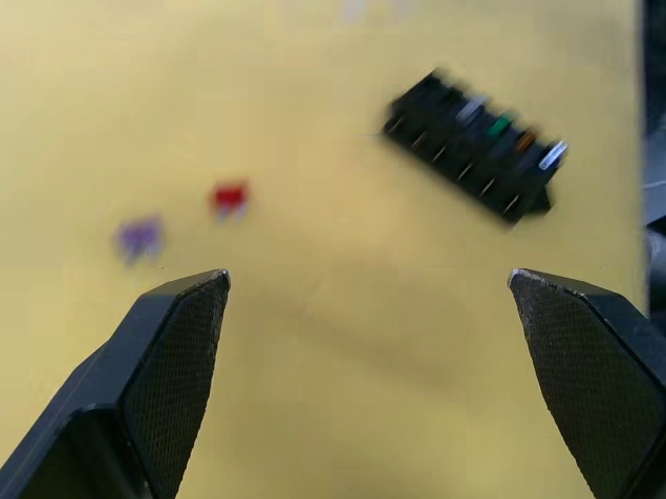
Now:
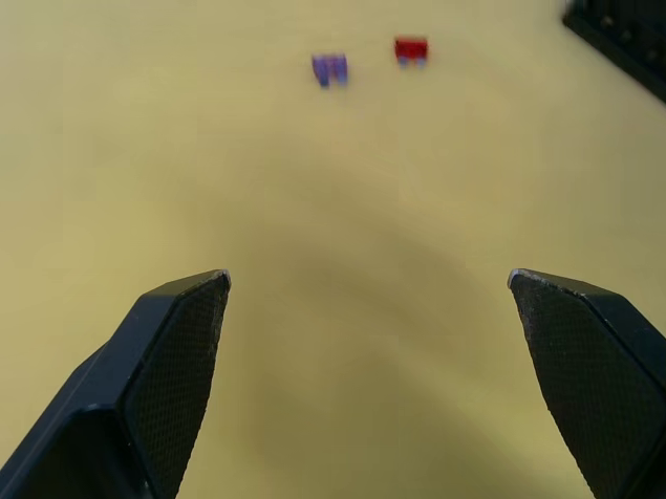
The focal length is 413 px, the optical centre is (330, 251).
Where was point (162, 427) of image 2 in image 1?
on the gripper
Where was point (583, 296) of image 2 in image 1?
on the gripper
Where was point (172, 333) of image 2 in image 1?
on the gripper
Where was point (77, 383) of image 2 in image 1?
on the gripper
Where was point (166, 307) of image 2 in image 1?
on the gripper
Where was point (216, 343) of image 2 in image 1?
on the gripper
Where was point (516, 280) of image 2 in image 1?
on the gripper
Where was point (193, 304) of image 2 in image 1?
on the gripper
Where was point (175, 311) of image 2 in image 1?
on the gripper
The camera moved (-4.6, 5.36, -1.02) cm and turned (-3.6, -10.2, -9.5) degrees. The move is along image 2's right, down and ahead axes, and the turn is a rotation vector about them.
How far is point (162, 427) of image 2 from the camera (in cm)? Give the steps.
In image 1: it moves with the camera, so can't triangulate
Depth by eye ~ 6.5 cm
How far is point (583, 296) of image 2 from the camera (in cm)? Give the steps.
In image 1: it moves with the camera, so can't triangulate
Depth by eye ~ 7.5 cm
